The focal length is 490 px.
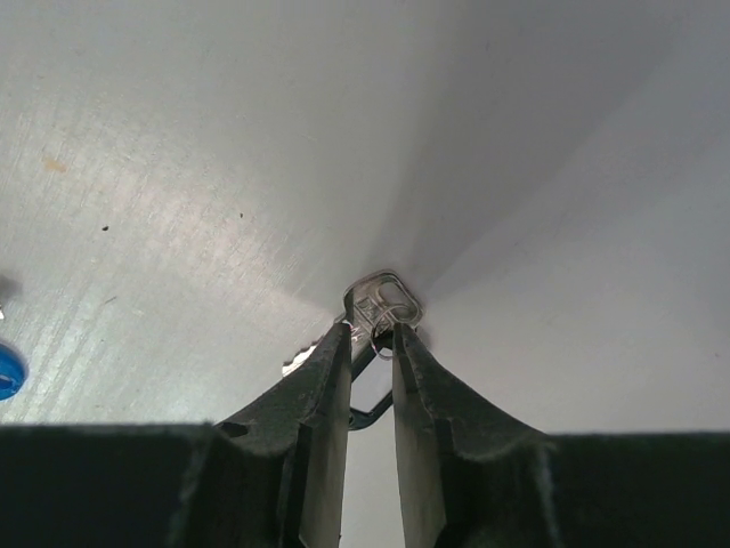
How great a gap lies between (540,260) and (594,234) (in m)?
0.02

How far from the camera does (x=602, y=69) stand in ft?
0.40

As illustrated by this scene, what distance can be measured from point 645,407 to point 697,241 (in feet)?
0.24

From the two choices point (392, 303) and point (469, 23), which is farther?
point (392, 303)

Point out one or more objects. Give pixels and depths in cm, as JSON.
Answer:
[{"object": "small key", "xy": [384, 299], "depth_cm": 14.9}]

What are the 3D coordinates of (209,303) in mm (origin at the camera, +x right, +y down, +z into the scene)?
(-46, 9, 148)

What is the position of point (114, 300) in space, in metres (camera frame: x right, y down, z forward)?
(-0.073, 0.008, 0.145)

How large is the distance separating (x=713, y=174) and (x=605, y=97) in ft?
0.15

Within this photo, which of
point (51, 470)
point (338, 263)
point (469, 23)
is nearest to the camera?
point (51, 470)

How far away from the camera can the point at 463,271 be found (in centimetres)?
15.0

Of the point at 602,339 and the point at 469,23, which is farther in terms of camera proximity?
the point at 602,339

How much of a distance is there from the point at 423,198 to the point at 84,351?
4.46 inches

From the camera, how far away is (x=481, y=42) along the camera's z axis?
11.7 centimetres

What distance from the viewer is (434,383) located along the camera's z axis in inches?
3.74

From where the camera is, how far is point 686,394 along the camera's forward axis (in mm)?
187

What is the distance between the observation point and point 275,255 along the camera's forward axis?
14.2 centimetres

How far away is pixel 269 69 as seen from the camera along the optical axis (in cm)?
11.6

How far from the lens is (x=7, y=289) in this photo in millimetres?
140
